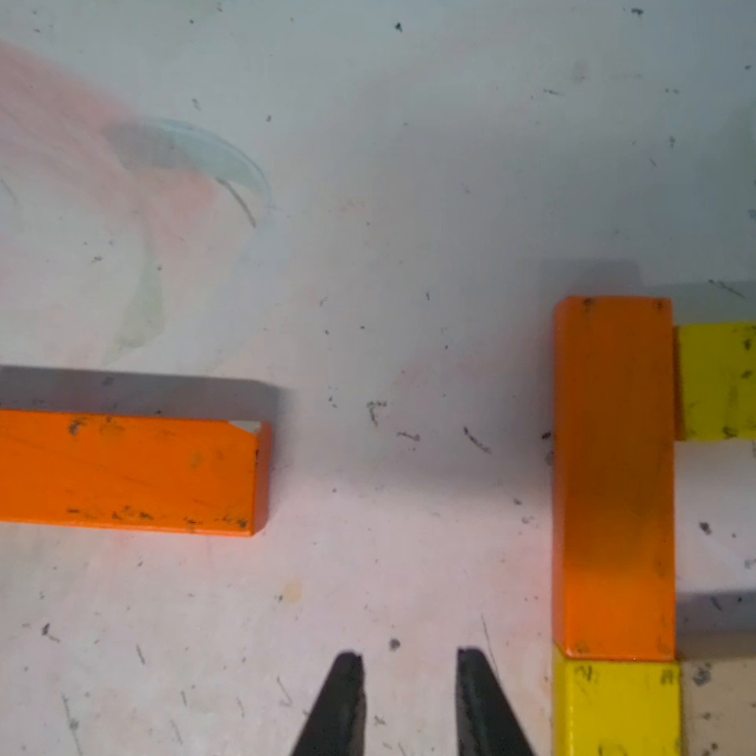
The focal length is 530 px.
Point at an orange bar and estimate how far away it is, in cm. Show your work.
Pixel: (613, 384)
Edges: (553, 479), (672, 479)
Apparent size = 672 - 553 = 119 px
Actual size ≈ 3.1 cm
Distance = focal length × actual size / apparent size = 530 × 3.1 / 119 = 13.8 cm
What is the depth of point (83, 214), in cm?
16.7
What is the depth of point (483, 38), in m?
0.165
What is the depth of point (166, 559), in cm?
15.9
